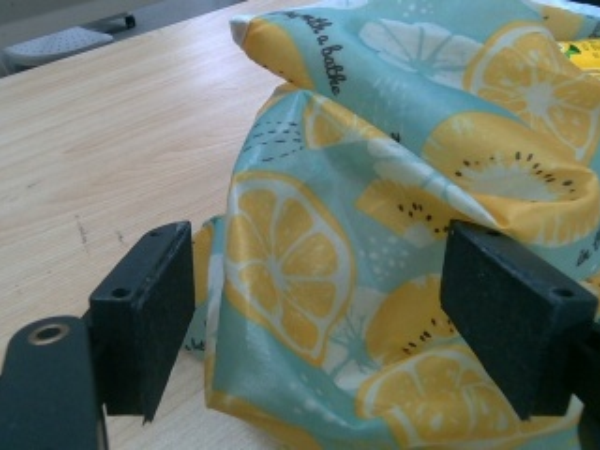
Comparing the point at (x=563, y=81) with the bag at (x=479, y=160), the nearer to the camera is the bag at (x=479, y=160).
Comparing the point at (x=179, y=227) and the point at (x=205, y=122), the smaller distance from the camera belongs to the point at (x=179, y=227).
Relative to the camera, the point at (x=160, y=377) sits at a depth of 78 millimeters.
